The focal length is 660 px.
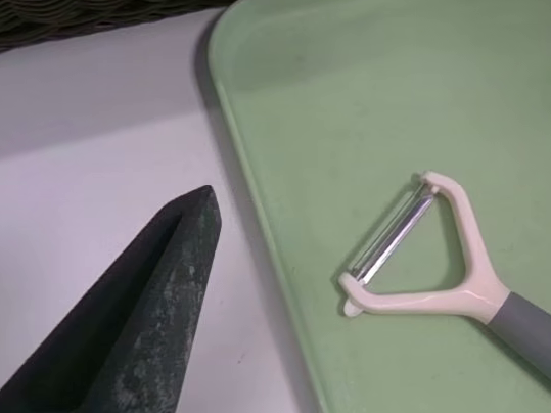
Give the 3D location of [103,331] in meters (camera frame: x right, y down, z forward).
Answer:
(-0.021, 0.016, 0.090)

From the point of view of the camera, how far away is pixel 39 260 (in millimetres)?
274

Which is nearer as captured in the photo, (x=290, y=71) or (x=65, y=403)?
(x=65, y=403)

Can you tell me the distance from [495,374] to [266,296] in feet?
0.32

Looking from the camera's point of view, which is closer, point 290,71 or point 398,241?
point 398,241

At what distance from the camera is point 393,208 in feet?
0.90

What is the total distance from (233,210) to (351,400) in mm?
90

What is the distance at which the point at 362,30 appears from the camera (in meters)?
0.31

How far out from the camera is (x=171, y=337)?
0.10 m

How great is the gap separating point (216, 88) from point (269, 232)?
0.244 feet

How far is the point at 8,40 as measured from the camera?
29.6 cm

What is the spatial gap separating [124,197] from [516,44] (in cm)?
19.0

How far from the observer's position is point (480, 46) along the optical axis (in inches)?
11.90

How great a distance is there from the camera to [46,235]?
277mm

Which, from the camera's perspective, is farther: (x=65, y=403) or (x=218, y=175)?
(x=218, y=175)

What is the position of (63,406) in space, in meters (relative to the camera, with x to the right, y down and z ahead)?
(-0.024, 0.023, 0.081)

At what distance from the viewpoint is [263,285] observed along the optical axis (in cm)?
26.7
